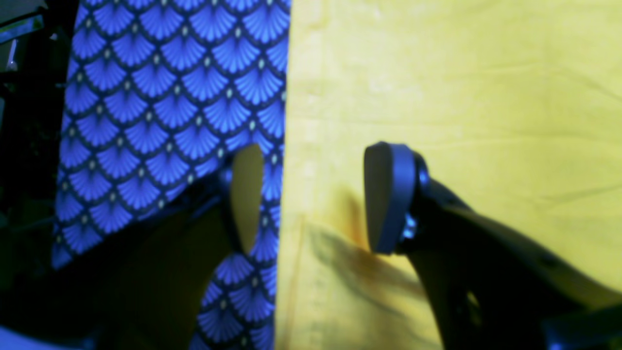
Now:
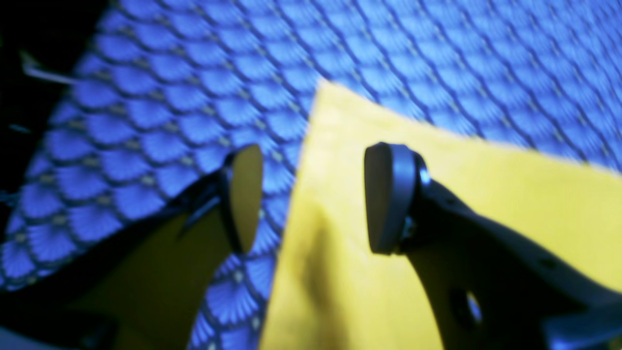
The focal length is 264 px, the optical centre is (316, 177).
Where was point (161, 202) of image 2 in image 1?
[179, 17]
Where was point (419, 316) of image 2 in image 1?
[449, 60]
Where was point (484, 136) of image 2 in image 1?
out of view
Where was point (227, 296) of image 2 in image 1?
[255, 84]
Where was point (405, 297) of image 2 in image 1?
[433, 45]
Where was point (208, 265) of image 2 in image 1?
on the gripper
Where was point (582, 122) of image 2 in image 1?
out of view
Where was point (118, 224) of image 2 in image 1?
[150, 46]
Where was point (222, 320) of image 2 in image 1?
[256, 104]
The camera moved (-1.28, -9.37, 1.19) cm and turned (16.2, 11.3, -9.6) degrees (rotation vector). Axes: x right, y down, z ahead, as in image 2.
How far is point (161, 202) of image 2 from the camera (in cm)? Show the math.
In image 1: (179, 17)
Lens distortion: small
Without the rotation = (179, 17) rotated by (-16.2, -11.3, 9.6) degrees = (153, 71)
Shift in y = 71 - 202 = -131 px
Pixels from centre = 71 - 177 = -106 px
Depth = (focal length × move down - pixels from centre × move ahead) / shift = (264 × (-9.37) - (-106) × 1.19) / (-131) = (-2473.68 - (-126.14)) / (-131) = -2347.54 / (-131) = 17.9 cm
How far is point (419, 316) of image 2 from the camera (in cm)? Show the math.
In image 1: (449, 60)
Lens distortion: small
Without the rotation = (449, 60) rotated by (-16.2, -11.3, 9.6) degrees = (392, 162)
Shift in y = 162 - 316 = -154 px
Pixels from centre = 162 - 177 = -15 px
Depth = (focal length × move down - pixels from centre × move ahead) / shift = (264 × (-9.37) - (-15) × 1.19) / (-154) = (-2473.68 - (-17.85)) / (-154) = -2455.83 / (-154) = 15.9 cm
